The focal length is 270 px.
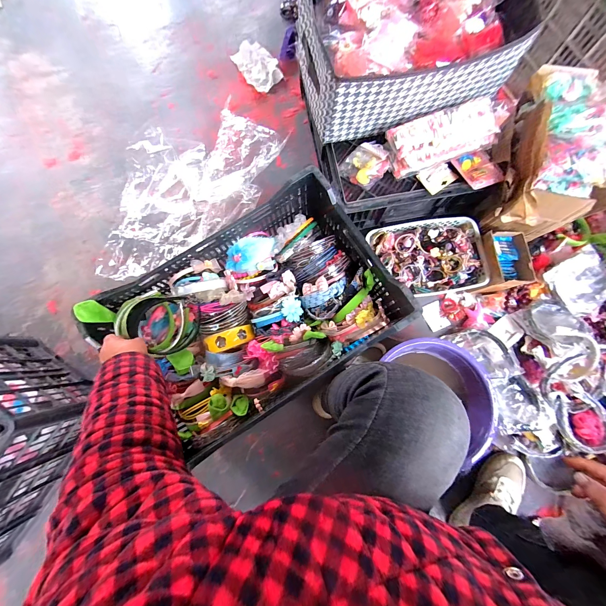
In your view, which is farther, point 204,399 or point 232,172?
point 232,172

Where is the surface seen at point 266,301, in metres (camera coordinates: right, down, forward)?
(-0.089, -0.002, 0.659)

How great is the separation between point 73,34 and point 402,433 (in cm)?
167.0

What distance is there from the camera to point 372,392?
315 millimetres

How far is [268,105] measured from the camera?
36.41 inches

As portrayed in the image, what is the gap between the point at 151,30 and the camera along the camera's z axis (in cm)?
102.6

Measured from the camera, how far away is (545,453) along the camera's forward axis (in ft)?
2.152

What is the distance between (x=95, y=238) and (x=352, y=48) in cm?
87.9

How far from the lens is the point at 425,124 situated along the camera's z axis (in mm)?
580

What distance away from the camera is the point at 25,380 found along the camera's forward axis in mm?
633

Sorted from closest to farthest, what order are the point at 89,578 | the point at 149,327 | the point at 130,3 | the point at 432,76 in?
the point at 89,578 → the point at 432,76 → the point at 149,327 → the point at 130,3

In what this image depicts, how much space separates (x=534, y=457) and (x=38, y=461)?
1.172 m

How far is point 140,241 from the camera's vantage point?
31.79 inches

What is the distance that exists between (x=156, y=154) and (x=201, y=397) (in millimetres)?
697

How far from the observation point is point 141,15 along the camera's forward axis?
1.045m

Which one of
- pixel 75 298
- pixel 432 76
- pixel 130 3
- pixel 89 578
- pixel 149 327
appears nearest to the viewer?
pixel 89 578

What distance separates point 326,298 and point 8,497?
83.6 cm

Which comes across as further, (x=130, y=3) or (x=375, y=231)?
(x=130, y=3)

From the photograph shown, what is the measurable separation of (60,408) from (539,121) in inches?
46.74

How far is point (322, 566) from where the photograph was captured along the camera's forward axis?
0.159 meters

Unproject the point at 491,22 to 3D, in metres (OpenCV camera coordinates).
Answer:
(0.372, -0.555, 0.533)

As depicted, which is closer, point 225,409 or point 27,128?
point 225,409

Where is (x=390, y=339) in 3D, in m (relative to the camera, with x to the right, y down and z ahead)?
(0.259, 0.106, 0.794)
